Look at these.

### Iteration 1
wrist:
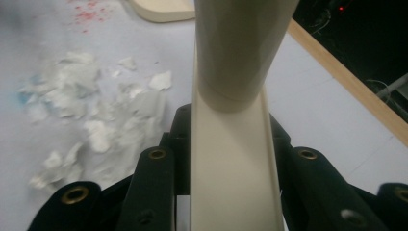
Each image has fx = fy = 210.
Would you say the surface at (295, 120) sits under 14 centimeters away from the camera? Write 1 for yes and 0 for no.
0
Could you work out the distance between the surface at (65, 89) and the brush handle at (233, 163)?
20.2 centimeters.
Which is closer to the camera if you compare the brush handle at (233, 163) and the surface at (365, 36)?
The brush handle at (233, 163).

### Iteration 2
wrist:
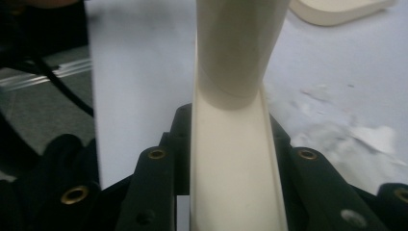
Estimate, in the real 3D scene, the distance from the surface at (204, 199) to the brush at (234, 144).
2.3 centimeters.
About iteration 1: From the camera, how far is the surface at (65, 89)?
20.6 centimeters.
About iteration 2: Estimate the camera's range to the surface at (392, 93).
17.8 centimeters.

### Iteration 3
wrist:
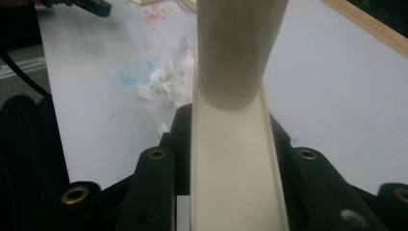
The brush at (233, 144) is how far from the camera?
7.8 centimeters.
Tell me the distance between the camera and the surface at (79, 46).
29.9 centimeters.
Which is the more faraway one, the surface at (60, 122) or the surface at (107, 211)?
The surface at (60, 122).
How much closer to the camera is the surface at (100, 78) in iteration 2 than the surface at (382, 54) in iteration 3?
12.9 centimeters.

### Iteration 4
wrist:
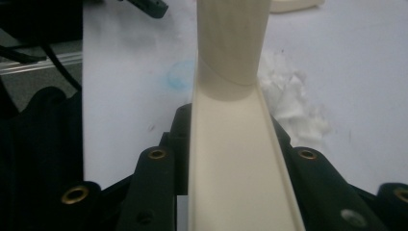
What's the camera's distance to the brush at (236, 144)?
7.8 centimeters.

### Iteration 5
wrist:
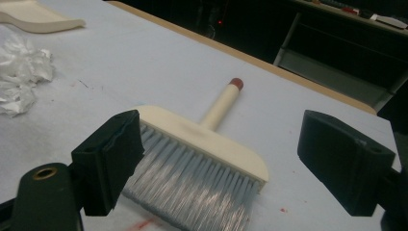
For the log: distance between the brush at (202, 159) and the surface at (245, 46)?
184.4 centimeters.
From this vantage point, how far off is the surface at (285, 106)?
34.4 centimeters.
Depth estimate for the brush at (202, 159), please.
20.4 centimeters.
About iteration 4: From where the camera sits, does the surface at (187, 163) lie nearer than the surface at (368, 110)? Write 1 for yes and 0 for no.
1
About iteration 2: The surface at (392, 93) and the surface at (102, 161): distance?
24.7 centimeters.
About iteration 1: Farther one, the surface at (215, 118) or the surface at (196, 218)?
The surface at (215, 118).
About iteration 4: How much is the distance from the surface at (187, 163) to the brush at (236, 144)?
2.0 centimeters.
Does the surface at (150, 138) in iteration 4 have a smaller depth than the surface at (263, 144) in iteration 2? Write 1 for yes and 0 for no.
0
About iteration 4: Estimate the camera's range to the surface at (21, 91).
101.6 centimeters.
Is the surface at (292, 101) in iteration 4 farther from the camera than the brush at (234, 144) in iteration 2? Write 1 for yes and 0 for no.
1
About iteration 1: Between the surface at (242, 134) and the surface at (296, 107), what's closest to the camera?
The surface at (242, 134).
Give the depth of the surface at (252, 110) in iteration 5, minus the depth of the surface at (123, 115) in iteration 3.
7.6 centimeters.
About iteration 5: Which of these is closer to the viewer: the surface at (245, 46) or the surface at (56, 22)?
The surface at (56, 22).
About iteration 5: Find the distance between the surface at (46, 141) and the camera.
20.1 centimeters.
